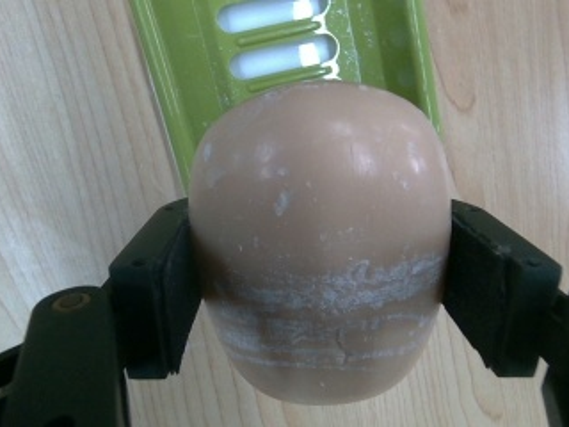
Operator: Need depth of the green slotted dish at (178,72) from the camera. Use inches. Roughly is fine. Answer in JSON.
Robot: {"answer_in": 5}
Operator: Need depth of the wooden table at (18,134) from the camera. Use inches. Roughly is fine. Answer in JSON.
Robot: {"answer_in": 6}
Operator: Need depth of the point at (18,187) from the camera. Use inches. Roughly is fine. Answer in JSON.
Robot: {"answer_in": 6}
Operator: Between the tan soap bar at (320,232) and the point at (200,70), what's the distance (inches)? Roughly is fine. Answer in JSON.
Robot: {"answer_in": 4}
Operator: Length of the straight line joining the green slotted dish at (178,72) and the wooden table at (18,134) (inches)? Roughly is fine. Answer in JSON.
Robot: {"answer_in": 3}
